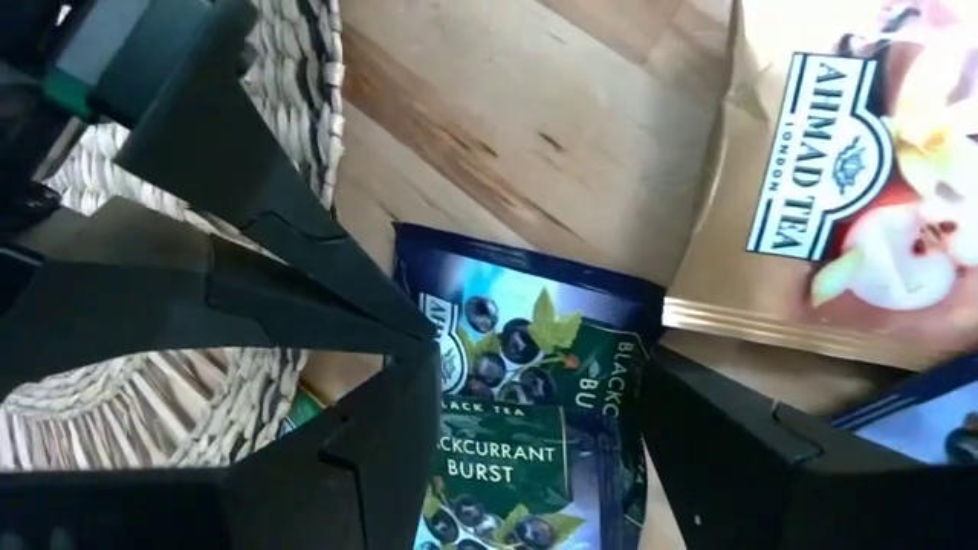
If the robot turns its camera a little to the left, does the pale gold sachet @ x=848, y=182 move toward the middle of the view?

no

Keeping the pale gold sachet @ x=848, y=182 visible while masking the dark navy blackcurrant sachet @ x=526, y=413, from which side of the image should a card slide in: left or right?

left

